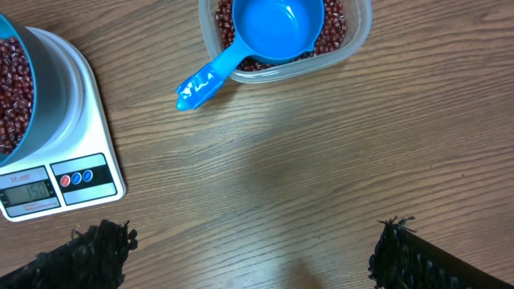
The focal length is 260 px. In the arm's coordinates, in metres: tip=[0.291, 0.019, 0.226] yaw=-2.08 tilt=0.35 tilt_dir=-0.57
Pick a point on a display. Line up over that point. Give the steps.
Display: pixel (29, 195)
Going straight down, the gripper lands at: (251, 156)
Gap right in the picture ≈ -0.272 m
Gap up in the picture ≈ -0.049 m
Picture right, in the arm's axes = (cos(yaw), sin(yaw)) = (cos(-2.08), sin(-2.08)) = (-0.487, -0.873)
Picture up, in the arm's axes = (-sin(yaw), cos(yaw)) = (0.873, -0.487)
Move = gap right × picture right + gap up × picture up = -0.272 × (-0.487, -0.873) + (-0.049) × (0.873, -0.487) = (0.090, 0.261) m
Target = tip + move = (0.291, 0.019) + (0.090, 0.261) = (0.381, 0.280) m
Length of the move = √(0.090² + 0.261²) = 0.276 m
Lined up to begin with (within 0.02 m)? 0.276 ≥ 0.02, so no
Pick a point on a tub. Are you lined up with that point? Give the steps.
Tub: pixel (358, 36)
Going straight down, the gripper lands at: (251, 156)
Gap right in the picture ≈ 0.101 m
Gap up in the picture ≈ 0.125 m
Picture right, in the arm's axes = (cos(yaw), sin(yaw)) = (cos(-2.08), sin(-2.08)) = (-0.487, -0.873)
Picture up, in the arm's axes = (-sin(yaw), cos(yaw)) = (0.873, -0.487)
Move = gap right × picture right + gap up × picture up = 0.101 × (-0.487, -0.873) + 0.125 × (0.873, -0.487) = (0.060, -0.149) m
Target = tip + move = (0.291, 0.019) + (0.060, -0.149) = (0.351, -0.130) m
Length of the move = √(0.060² + (-0.149)²) = 0.161 m
Lined up (within 0.02 m)? 0.161 ≥ 0.02, so no
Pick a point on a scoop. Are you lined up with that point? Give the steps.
Scoop: pixel (276, 23)
Going straight down, the gripper lands at: (251, 156)
Gap right in the picture ≈ 0.025 m
Gap up in the picture ≈ 0.146 m
Picture right, in the arm's axes = (cos(yaw), sin(yaw)) = (cos(-2.08), sin(-2.08)) = (-0.487, -0.873)
Picture up, in the arm's axes = (-sin(yaw), cos(yaw)) = (0.873, -0.487)
Move = gap right × picture right + gap up × picture up = 0.025 × (-0.487, -0.873) + 0.146 × (0.873, -0.487) = (0.115, -0.093) m
Target = tip + move = (0.291, 0.019) + (0.115, -0.093) = (0.406, -0.074) m
Length of the move = √(0.115² + (-0.093)²) = 0.148 m
Lined up (within 0.02 m)? 0.148 ≥ 0.02, so no
